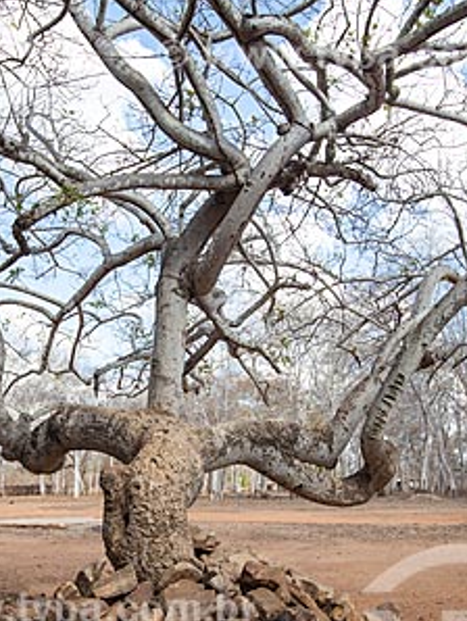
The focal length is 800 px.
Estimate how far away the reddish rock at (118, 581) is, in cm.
421.5
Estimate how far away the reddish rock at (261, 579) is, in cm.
440.6
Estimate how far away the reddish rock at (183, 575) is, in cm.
440.2
